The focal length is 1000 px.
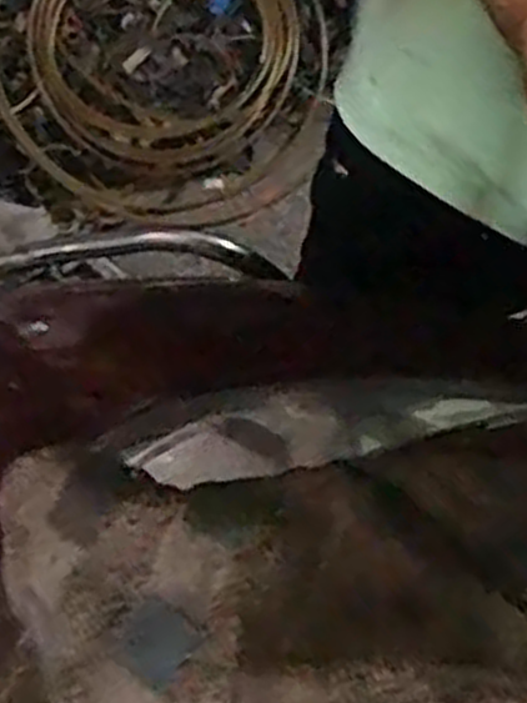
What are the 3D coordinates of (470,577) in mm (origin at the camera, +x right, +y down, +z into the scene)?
(59, 65, 305)

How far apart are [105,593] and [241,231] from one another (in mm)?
974

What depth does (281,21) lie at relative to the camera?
1.279 m

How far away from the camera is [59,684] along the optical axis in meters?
0.322

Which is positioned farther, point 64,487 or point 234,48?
point 234,48

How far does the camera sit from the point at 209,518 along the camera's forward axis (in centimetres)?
32.0

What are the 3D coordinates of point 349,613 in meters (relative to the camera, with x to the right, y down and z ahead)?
(0.024, 0.075, 0.303)

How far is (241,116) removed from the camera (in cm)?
126.0

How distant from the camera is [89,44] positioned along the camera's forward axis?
1235 millimetres

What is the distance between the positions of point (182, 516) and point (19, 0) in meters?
1.068

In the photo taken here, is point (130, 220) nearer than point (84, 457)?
No

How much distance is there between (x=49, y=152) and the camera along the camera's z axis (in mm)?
1206

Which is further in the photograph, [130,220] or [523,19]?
[130,220]

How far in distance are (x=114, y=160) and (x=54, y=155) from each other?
75mm

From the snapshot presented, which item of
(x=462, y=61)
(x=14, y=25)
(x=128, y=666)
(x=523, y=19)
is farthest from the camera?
(x=14, y=25)

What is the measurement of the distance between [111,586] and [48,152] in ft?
3.176

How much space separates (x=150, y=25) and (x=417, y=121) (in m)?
0.949

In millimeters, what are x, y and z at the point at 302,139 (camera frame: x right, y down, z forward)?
(49, -274, 1279)

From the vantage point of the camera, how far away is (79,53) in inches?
48.46

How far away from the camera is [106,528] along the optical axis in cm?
32.3

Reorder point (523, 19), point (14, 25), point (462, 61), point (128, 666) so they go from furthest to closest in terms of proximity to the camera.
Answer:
point (14, 25) → point (462, 61) → point (128, 666) → point (523, 19)

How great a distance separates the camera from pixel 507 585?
0.304 meters

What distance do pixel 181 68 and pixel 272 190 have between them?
0.196 meters
